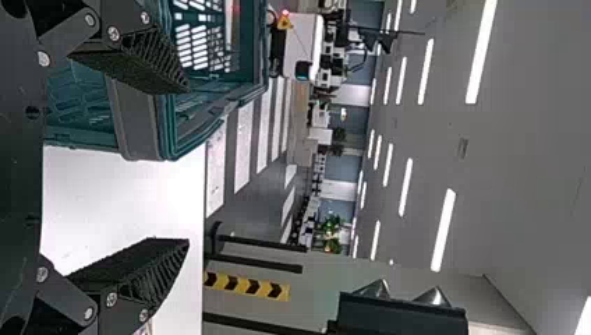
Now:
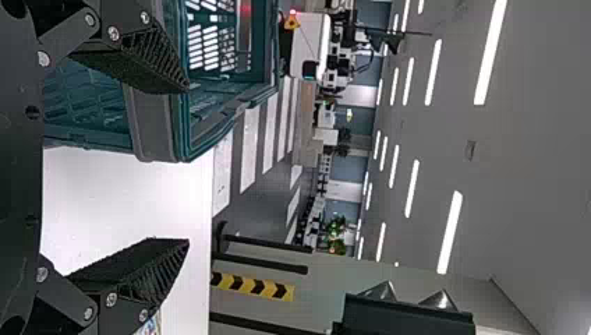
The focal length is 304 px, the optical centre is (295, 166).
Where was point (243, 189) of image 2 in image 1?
[237, 188]
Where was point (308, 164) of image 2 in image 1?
[303, 163]
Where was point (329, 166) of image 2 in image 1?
[324, 166]
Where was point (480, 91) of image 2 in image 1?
[471, 90]
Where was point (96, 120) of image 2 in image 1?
[82, 120]
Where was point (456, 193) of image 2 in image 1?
[449, 191]
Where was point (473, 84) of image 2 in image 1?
[465, 83]
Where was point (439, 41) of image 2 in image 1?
[431, 40]
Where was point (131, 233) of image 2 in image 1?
[122, 233]
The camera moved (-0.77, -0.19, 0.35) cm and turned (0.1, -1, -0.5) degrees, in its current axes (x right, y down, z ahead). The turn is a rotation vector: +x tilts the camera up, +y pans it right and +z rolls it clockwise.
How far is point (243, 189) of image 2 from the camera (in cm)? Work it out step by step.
Same point in image 1: (237, 188)
Lens distortion: small
Without the rotation = (237, 188) rotated by (-0.1, 1, 0.5) degrees = (242, 188)
Parallax in x = 242 - 243 = -1 px, too small to triangulate
Depth by eye ≈ 343.7 cm
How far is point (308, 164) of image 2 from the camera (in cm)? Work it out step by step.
Same point in image 1: (303, 163)
Lens distortion: small
Without the rotation = (303, 163) rotated by (-0.1, 1, 0.5) degrees = (308, 164)
Parallax in x = 308 - 308 = 0 px, too small to triangulate
Depth by eye ≈ 682.5 cm
